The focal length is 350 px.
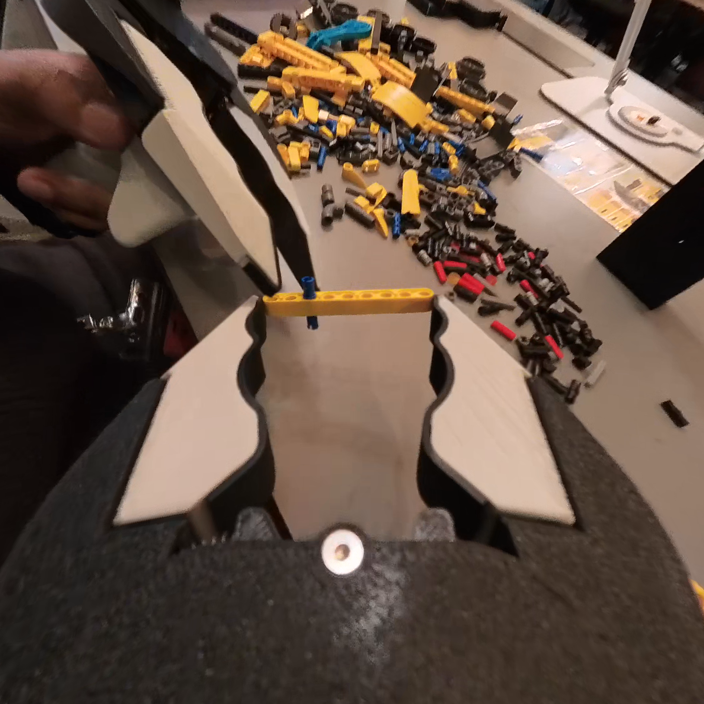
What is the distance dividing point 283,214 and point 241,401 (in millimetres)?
99

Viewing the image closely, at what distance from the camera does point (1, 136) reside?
146 millimetres

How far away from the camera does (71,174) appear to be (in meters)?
0.155

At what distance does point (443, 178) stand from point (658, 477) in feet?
0.798

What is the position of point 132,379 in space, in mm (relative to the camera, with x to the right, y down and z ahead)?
(-150, 18, 239)

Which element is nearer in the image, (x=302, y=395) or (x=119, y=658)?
(x=119, y=658)

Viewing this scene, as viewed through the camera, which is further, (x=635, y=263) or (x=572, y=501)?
(x=635, y=263)

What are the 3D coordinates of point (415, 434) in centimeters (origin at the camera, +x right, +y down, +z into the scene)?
(3.1, 4.0, 17.6)

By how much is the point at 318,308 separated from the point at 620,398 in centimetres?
19.3

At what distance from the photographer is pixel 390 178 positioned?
275 millimetres

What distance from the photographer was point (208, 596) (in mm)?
49

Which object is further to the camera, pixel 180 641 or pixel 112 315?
pixel 112 315

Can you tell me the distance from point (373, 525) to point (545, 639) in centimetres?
11.4

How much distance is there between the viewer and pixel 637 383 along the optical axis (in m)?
0.220

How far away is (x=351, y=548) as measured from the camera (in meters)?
0.056

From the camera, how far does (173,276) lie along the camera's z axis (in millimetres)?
191

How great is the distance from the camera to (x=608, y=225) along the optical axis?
30.3cm
